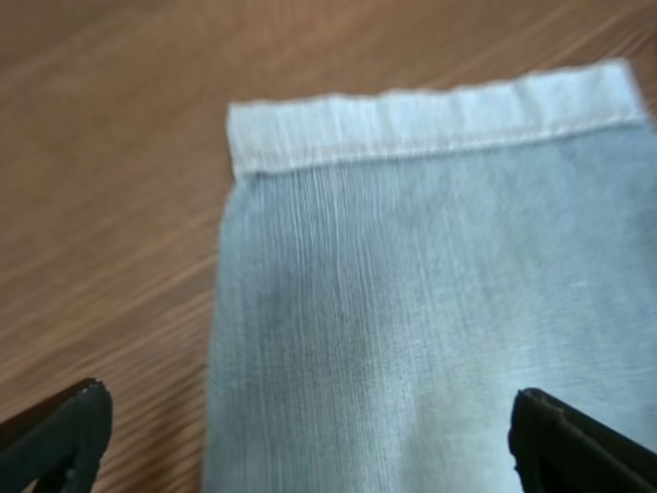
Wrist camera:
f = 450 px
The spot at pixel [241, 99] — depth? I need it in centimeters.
22.9 centimeters.

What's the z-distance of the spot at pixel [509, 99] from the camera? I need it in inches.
8.9 inches.

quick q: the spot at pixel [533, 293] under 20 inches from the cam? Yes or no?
Yes.

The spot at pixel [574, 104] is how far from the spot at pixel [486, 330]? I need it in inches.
4.9 inches.

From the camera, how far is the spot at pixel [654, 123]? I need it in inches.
8.7 inches.

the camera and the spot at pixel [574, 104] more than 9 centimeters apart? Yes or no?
Yes.

